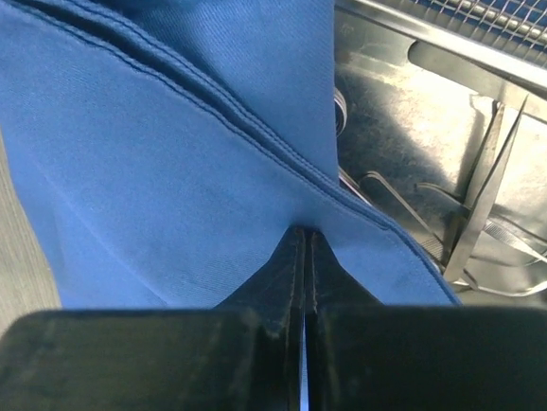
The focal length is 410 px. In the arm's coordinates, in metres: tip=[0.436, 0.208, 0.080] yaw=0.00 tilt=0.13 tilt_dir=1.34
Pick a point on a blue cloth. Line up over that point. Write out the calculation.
Blue cloth: at (143, 64)
Going straight down, the gripper lands at: (302, 140)
Offset right in the image ≈ -0.036 m
Offset up in the image ≈ 0.072 m
Image right, in the arm's axes = (cos(yaw), sin(yaw)) = (cos(0.00), sin(0.00)) = (1.000, 0.000)
Image up, in the arm's axes = (-sin(yaw), cos(yaw)) = (0.000, 1.000)
Move = offset right * image right + offset up * image up = -0.036 * (1.000, 0.000) + 0.072 * (0.000, 1.000) = (-0.036, 0.072) m
Target = tip + move = (0.436, 0.208) + (-0.036, 0.072) = (0.400, 0.280) m
Distance to move = sqrt((-0.036)^2 + 0.072^2) = 0.080 m
Lined up to begin with (within 0.02 m)? 0.080 >= 0.02, so no
